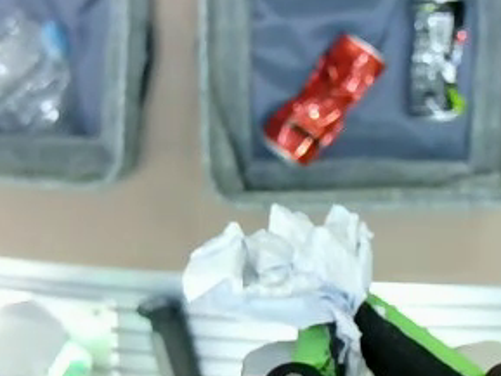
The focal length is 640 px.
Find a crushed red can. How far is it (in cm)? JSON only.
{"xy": [309, 122], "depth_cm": 56.1}
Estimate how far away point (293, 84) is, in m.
0.595
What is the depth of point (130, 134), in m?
0.562
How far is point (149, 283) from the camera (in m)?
0.765
